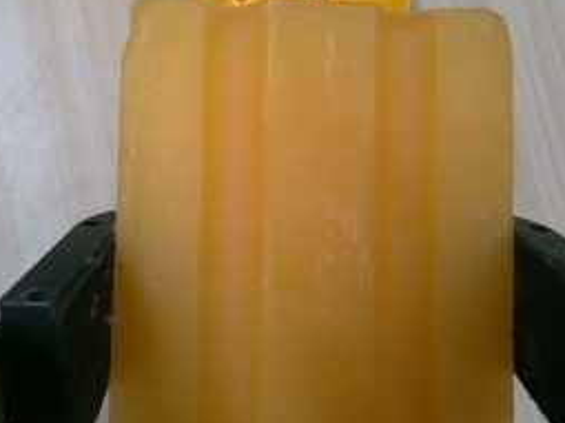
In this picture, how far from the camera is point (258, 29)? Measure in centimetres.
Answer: ~8.0cm
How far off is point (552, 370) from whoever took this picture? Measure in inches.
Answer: ~3.1in
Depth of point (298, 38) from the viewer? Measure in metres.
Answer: ~0.079m
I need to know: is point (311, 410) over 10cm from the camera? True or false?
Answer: false
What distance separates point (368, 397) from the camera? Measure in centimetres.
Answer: ~8.0cm
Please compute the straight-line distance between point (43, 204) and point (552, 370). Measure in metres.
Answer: ~0.175m
